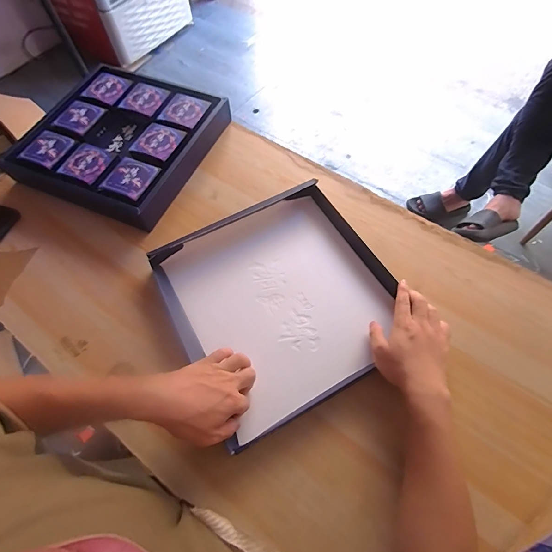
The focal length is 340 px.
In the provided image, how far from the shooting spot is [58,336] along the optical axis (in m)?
0.566

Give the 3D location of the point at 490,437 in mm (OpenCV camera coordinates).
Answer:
(300, 226, 476)

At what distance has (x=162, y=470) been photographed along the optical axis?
458 mm

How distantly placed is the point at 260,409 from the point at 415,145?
6.653 feet

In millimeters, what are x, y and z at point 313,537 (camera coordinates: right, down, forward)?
(48, 330, 424)

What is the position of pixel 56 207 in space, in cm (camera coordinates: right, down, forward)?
(-44.1, -13.7, 69.9)

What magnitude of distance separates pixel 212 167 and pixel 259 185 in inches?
4.30

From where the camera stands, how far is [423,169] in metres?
1.909

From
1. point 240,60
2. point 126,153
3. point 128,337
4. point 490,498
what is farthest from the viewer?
point 240,60

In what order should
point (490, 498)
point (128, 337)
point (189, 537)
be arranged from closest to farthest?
point (189, 537) → point (490, 498) → point (128, 337)

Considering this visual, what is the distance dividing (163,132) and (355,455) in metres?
0.688

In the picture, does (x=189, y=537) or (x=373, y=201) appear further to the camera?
(x=373, y=201)

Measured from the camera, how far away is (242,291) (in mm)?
589

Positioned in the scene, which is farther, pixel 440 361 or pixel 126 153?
pixel 126 153

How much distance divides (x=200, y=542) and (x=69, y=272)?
48.8 centimetres

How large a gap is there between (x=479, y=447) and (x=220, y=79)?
248.4cm

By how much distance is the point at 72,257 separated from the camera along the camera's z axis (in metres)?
0.642

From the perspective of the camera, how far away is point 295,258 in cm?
63.1

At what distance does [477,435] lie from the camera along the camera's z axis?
47.5 centimetres

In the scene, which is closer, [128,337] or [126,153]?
[128,337]

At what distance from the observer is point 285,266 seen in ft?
2.037

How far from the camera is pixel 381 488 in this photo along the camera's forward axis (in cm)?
44.4

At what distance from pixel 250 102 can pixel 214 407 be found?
211.0cm
